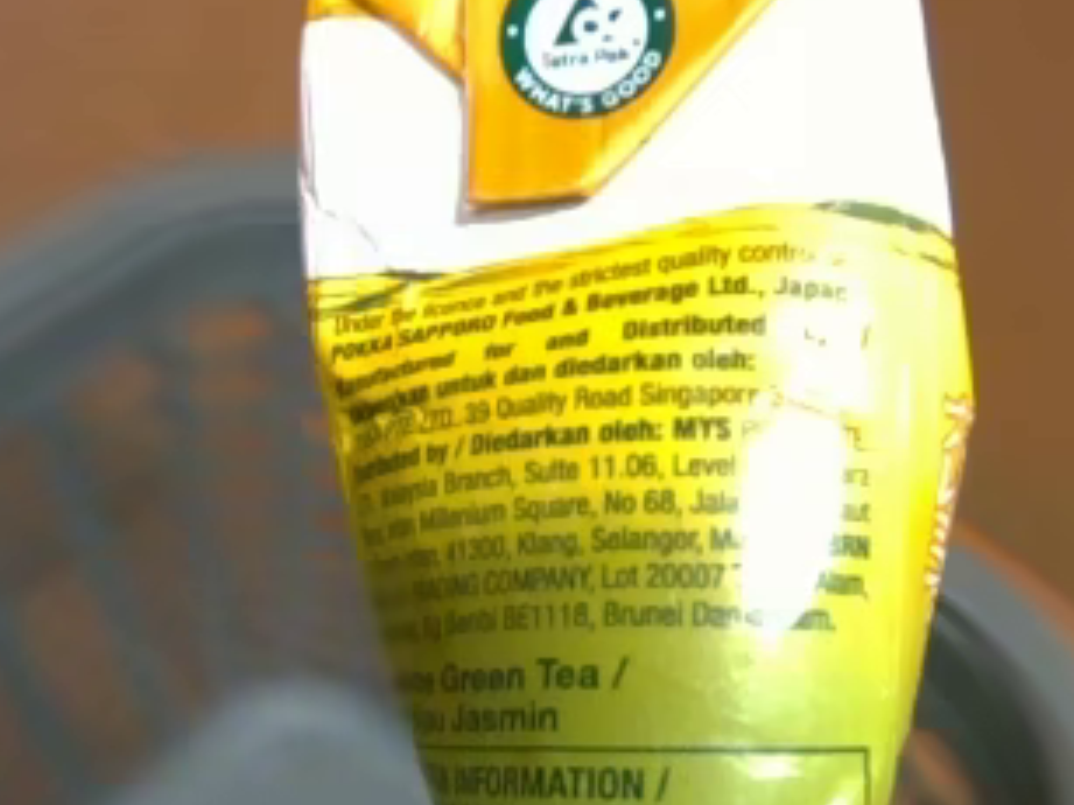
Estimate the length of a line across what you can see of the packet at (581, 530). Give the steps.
Actual span ~ 3.3 cm
Endpoints: (364, 556), (951, 487)
Span in pixels = sqrt((951 - 364)**2 + (556 - 487)**2) = 591 px
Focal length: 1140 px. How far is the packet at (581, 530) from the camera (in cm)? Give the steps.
Depth = focal length * actual span / span in pixels = 1140 * 3.3 / 591 = 6.4 cm
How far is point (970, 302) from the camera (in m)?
0.630
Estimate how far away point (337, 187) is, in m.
0.067
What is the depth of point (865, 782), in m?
0.060
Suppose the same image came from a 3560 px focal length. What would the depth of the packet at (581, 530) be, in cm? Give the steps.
Depth = focal length * actual span / span in pixels = 3560 * 3.3 / 591 = 19.9 cm
